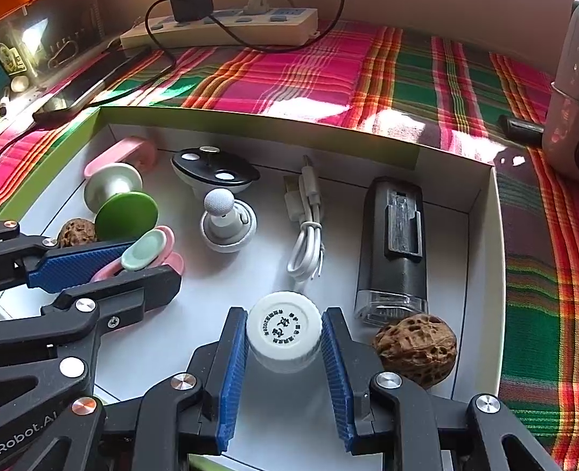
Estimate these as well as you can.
<question>Which one is farther, camera-wise: the shallow white box at (490, 250) or point (257, 33)?</question>
<answer>point (257, 33)</answer>
<question>Which one is farther, camera-wise: point (266, 404) or point (54, 323)?</question>
<answer>point (266, 404)</answer>
<question>Which one is farther, camera-wise: the printed cap at (284, 329) or point (283, 147)?</question>
<answer>point (283, 147)</answer>
<question>Which one is farther, camera-wise: point (24, 80) or point (203, 218)?</question>
<answer>point (24, 80)</answer>
<question>How far is the printed cap at (284, 329) located from point (24, 80), in metres? Leave out the unit.</question>
<answer>0.561</answer>
<question>Estimate the distance from the camera to point (133, 393). Give it in metres. Leave out the unit.</question>
<answer>0.114</answer>
<question>Between point (257, 33) and the shallow white box at (490, 250), what's the distance, in metres? Leave out the unit.</question>
<answer>0.312</answer>
